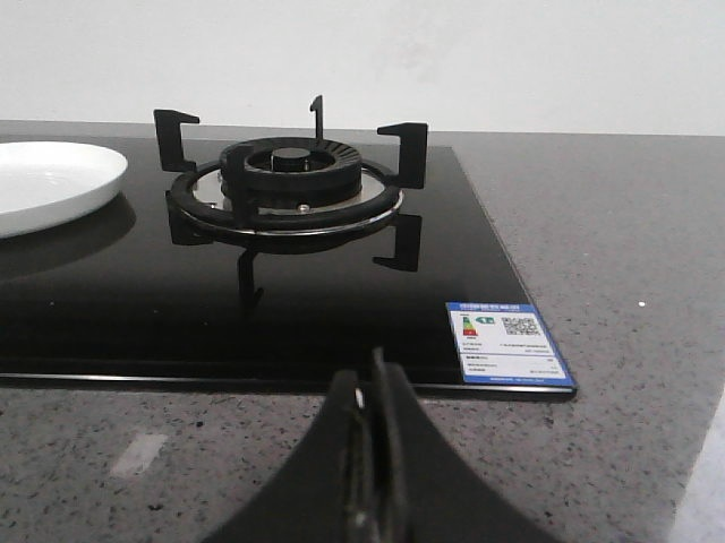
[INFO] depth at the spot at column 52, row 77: 26.6 in
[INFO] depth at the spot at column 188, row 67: 26.3 in
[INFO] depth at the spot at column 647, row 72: 26.2 in
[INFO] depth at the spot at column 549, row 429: 8.7 in
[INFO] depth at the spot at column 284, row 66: 26.2 in
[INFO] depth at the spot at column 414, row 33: 25.5 in
